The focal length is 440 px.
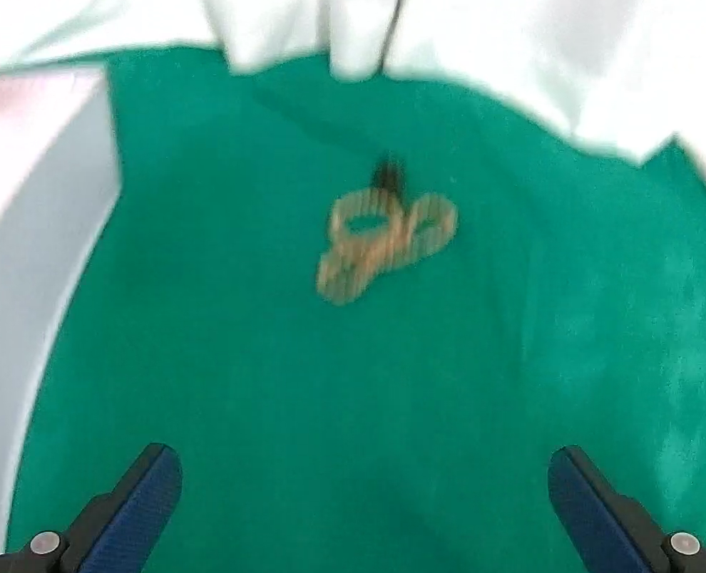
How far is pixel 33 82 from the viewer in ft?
0.647

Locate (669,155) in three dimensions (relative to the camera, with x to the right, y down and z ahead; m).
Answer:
(0.560, -0.249, 0.615)

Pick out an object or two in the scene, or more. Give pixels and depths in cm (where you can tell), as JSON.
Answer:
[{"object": "green cloth", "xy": [366, 422], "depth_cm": 22.9}, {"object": "golden bead necklace", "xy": [383, 244]}]

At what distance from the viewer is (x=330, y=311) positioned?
0.874 ft

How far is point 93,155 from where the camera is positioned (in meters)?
0.227

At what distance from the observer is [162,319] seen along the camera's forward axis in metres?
0.237

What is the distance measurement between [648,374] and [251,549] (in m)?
0.322

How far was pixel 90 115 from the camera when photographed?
0.208 metres

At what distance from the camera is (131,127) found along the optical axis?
0.328 metres

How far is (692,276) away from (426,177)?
34.5 centimetres

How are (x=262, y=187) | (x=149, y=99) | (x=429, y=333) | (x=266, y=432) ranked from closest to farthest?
(x=266, y=432) → (x=429, y=333) → (x=262, y=187) → (x=149, y=99)

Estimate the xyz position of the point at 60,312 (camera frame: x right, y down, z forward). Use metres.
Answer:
(-0.173, 0.012, 0.220)

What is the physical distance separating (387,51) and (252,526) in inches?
19.04

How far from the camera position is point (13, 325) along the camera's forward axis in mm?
168

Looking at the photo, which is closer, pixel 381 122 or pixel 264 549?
pixel 264 549

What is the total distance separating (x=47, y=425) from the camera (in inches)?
7.18

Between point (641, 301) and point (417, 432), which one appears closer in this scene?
point (417, 432)

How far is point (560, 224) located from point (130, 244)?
14.18 inches
